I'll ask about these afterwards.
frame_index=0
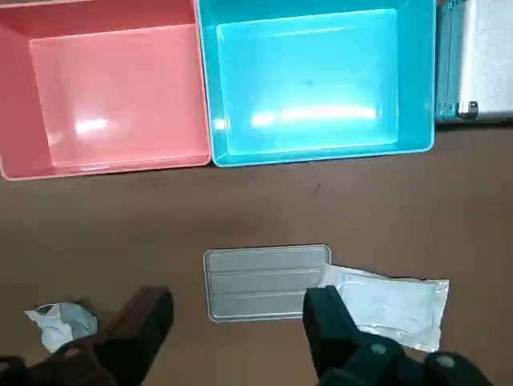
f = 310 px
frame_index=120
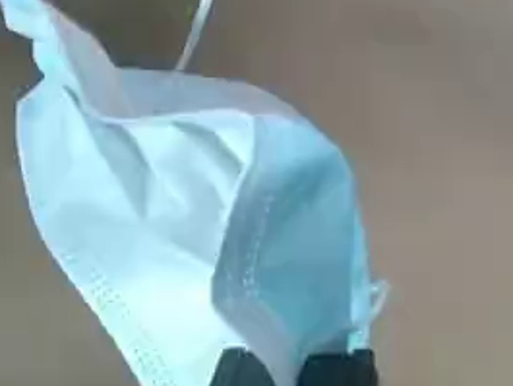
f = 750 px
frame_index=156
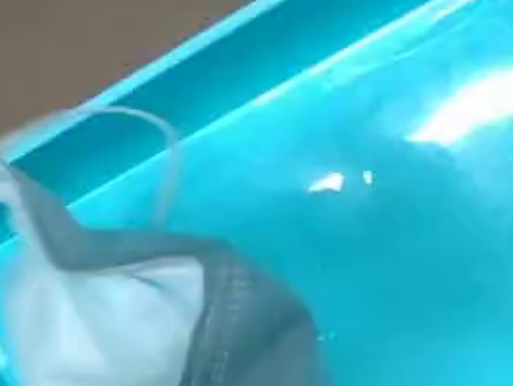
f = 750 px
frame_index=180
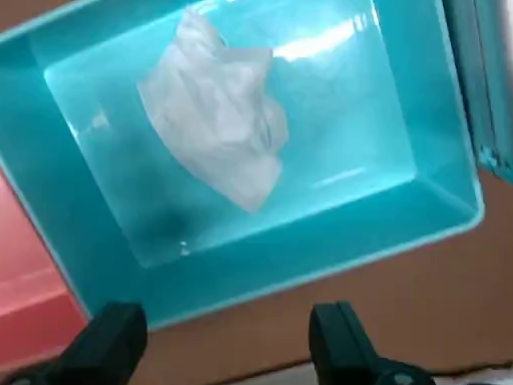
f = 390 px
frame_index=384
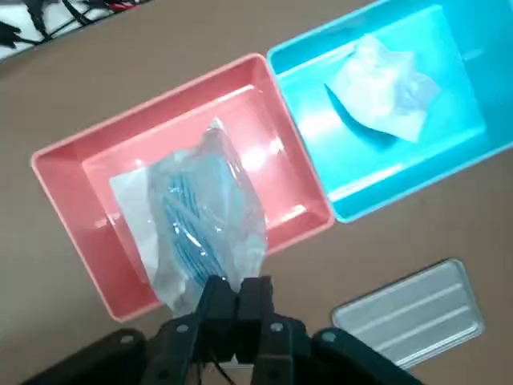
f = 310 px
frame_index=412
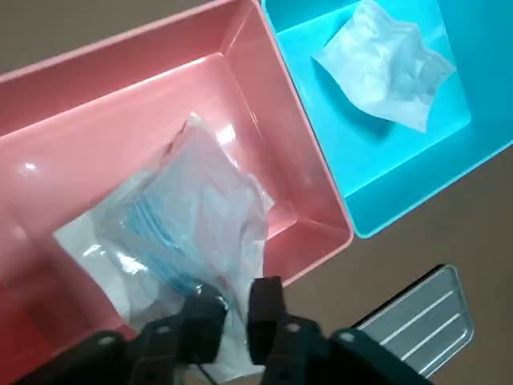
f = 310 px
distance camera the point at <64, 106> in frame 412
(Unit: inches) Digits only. 11.3
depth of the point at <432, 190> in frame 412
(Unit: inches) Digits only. 12.9
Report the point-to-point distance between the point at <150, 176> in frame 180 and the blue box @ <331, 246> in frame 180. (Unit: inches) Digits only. 7.3
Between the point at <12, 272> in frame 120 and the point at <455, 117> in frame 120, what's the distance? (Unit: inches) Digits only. 12.8
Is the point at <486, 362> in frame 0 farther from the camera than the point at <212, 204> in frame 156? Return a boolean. true
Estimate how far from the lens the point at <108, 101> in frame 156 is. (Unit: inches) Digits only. 10.2
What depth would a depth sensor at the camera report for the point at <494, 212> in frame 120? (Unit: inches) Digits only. 16.4
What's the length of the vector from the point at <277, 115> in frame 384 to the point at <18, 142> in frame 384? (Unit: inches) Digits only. 15.7
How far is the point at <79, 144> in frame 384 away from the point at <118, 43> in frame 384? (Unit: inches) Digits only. 6.9
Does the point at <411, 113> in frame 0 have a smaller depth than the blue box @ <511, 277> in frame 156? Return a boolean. false
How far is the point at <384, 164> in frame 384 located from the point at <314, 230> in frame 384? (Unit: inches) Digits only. 7.5
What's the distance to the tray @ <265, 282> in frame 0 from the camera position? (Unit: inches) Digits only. 23.1
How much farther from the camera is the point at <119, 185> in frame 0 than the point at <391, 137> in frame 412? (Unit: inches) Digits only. 5.5
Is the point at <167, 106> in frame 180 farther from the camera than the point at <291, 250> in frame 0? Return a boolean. false
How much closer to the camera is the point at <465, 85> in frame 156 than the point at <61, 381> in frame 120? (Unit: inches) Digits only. 10.8
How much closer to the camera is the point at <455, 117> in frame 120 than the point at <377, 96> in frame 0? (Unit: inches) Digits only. 5.3
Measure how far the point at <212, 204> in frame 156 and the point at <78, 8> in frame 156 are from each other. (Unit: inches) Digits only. 4.1
